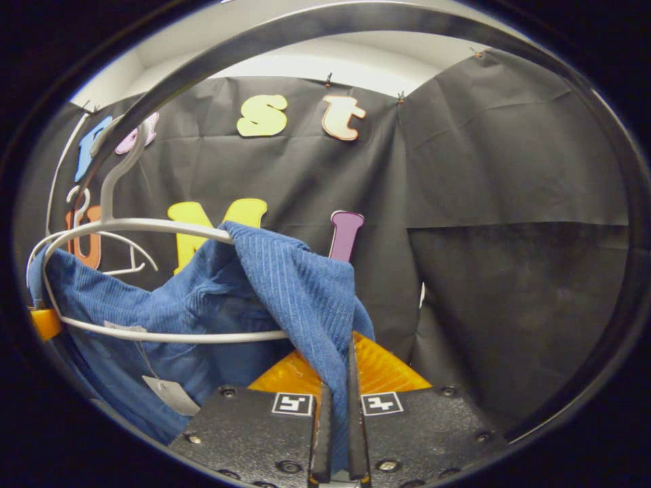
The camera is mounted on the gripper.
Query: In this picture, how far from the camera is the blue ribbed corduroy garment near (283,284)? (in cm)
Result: 11.2
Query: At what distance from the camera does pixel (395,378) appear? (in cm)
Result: 7.4
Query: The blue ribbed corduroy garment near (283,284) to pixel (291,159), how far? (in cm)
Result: 63.1
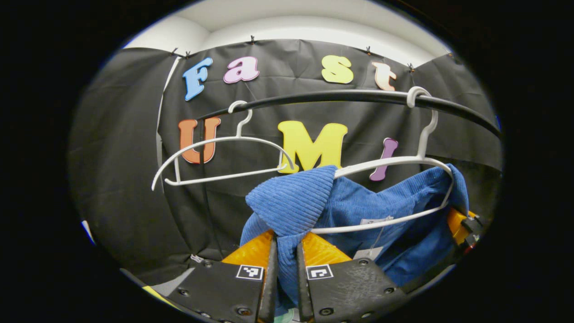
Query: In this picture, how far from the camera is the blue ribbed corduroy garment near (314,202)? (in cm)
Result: 11.9
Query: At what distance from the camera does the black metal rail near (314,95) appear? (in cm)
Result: 16.0
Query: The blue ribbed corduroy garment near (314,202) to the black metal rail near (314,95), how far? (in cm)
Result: 14.1
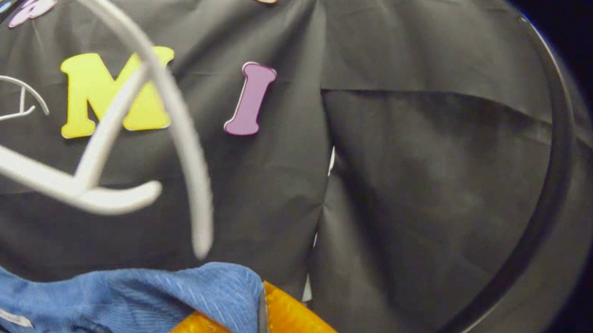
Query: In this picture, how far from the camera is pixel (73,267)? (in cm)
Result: 46.7
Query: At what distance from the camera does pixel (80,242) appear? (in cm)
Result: 49.1
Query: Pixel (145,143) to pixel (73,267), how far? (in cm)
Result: 55.7
